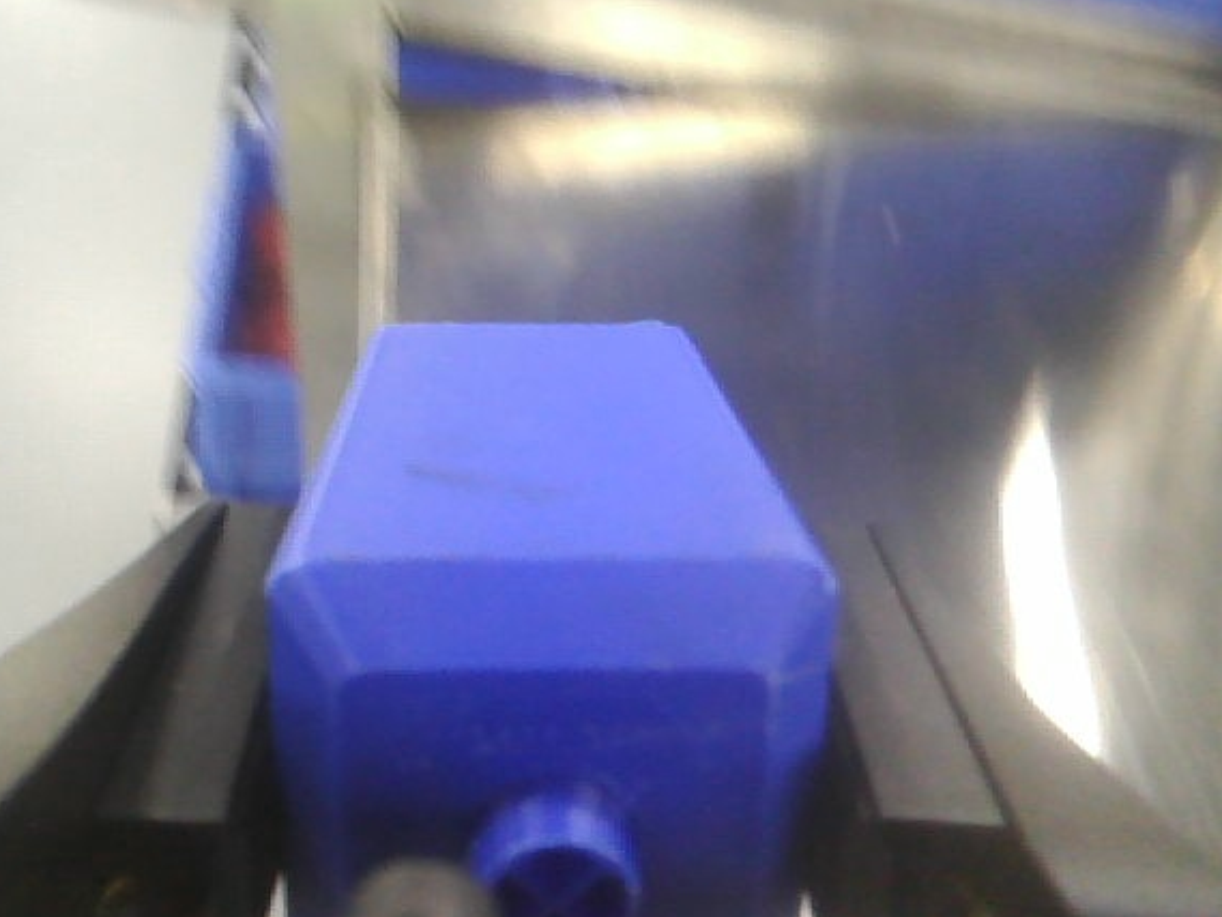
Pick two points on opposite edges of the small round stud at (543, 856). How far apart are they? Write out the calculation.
Actual span ≈ 1.2 cm
Edges: (471, 856), (634, 856)
Apparent span = 634 − 471 = 163 px
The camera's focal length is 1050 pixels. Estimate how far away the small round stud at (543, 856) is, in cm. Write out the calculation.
Depth = focal length × actual span / apparent span = 1050 × 1.2 / 163 = 7.7 cm
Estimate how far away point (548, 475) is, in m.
0.093
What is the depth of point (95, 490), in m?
1.243
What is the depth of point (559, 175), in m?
0.528
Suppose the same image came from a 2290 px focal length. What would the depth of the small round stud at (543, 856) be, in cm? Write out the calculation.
Depth = focal length × actual span / apparent span = 2290 × 1.2 / 163 = 16.9 cm
